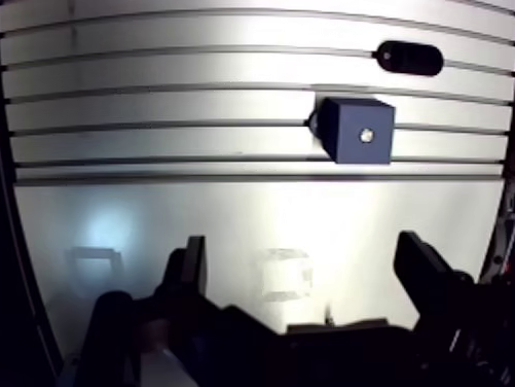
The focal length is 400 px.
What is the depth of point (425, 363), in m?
0.077
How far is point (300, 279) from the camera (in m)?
0.611
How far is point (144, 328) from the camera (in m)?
0.120
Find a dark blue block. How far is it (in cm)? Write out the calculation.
Location: (354, 131)
Endpoints: (355, 99), (355, 163)
Size in pixels = 163 - 99 = 64 px
Real size ~ 7.9 cm
Depth = focal length * real size / size in pixels = 400 * 7.9 / 64 = 49.4 cm
